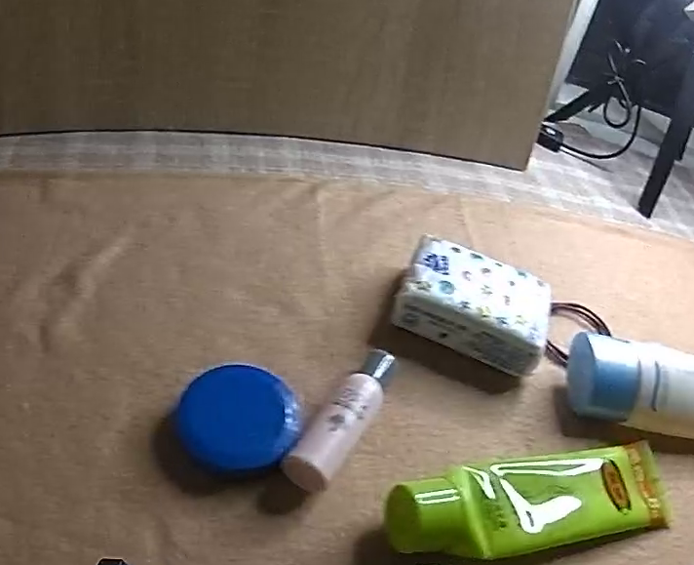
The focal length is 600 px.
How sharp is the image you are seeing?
Somewhat soft and slightly blurry.

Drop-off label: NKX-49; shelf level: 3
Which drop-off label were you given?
NKX-49

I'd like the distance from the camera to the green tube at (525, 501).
Estimated at 24.0 cm.

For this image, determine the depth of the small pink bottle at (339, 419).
Close to 24.5 cm.

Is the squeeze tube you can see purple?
No, the squeeze tube is bright green.

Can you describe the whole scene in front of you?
Several toiletry-like items lie on a tan cloth, including a green tube, a small pink bottle, a round blue lid or container, a white bottle with a light blue cap and a patterned soft pack. Behind the cloth are a wooden panel and a strip of plaid-patterned surface. At the top right there are black legs and a cable.

